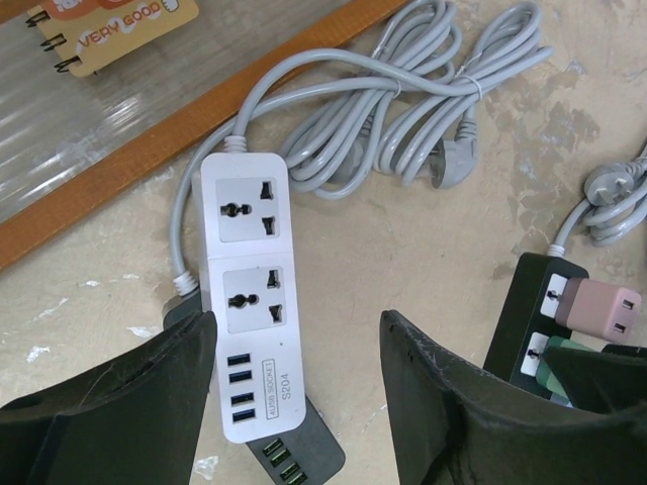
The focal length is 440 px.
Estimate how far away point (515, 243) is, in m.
0.37
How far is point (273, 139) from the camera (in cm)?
29.6
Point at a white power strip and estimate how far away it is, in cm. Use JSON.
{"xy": [240, 179], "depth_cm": 23.3}
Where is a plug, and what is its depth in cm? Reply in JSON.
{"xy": [597, 305], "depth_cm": 31.8}
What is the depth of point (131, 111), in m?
0.27
